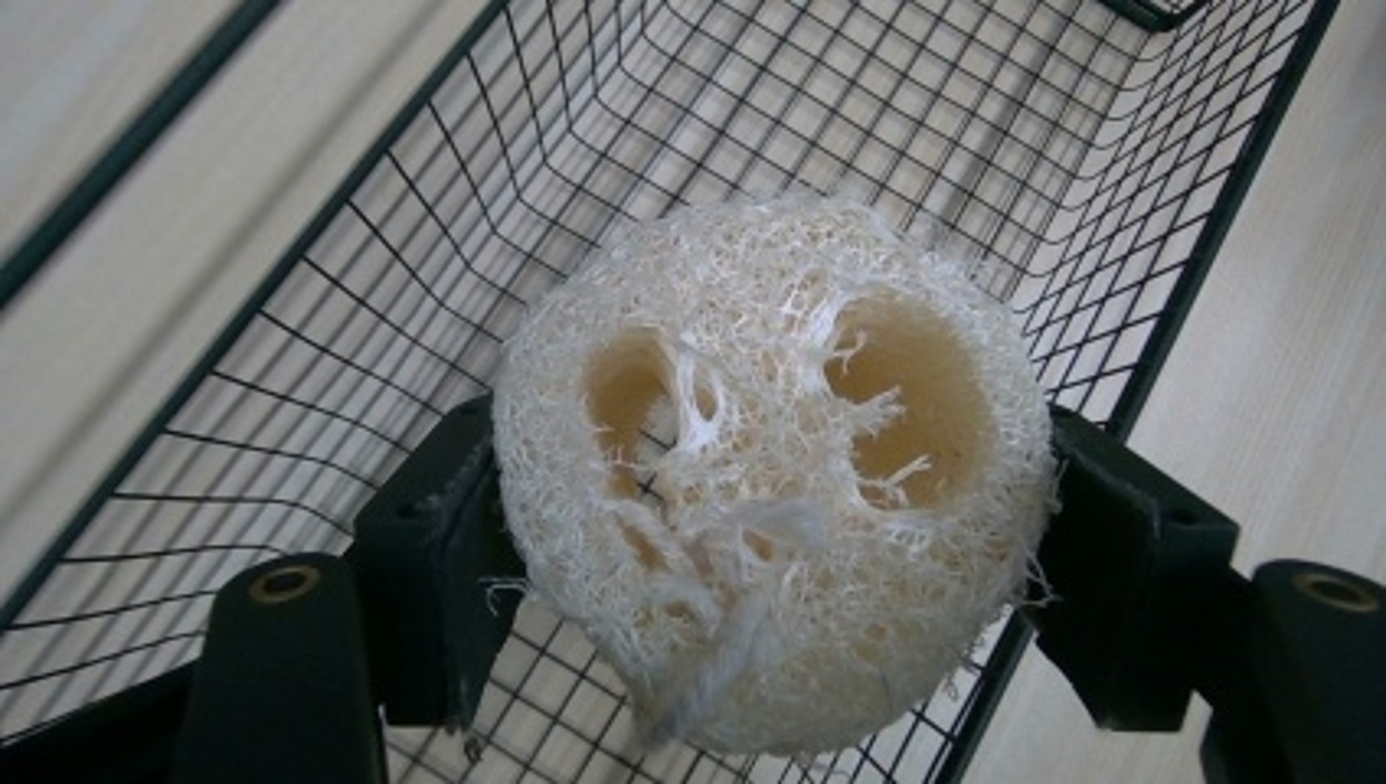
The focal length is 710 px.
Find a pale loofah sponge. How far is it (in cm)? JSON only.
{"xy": [782, 556], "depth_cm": 6.0}
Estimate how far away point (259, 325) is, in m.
0.200
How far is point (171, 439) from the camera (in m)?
0.192
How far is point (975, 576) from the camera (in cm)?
6.2
